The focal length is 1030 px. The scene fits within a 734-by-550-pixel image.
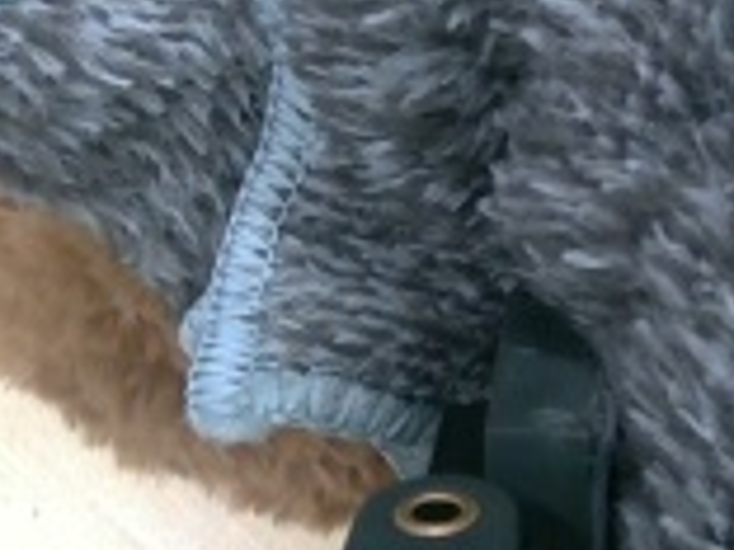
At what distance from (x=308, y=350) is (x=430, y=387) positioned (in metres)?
0.013

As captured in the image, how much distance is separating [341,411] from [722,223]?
43mm

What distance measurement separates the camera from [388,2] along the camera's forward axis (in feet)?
0.290

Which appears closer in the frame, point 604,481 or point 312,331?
point 604,481

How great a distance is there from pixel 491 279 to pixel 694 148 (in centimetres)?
2.4

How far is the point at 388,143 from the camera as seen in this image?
0.305 feet

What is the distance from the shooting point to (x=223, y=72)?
0.111m

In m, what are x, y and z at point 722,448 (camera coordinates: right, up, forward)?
(0.027, -0.013, 0.074)

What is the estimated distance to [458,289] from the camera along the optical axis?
98 millimetres

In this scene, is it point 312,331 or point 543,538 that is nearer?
point 543,538

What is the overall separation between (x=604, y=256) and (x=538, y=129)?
1.2 cm

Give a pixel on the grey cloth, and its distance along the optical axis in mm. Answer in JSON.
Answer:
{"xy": [712, 195], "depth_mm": 80}

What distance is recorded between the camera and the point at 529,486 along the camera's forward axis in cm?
7.6

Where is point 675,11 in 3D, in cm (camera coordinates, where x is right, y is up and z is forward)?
(2.5, 2.1, 7.9)

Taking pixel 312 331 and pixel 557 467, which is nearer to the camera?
pixel 557 467

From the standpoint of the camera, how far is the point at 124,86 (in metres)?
0.112

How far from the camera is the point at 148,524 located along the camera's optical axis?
21.6cm

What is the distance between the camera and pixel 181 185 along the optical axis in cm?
11.9
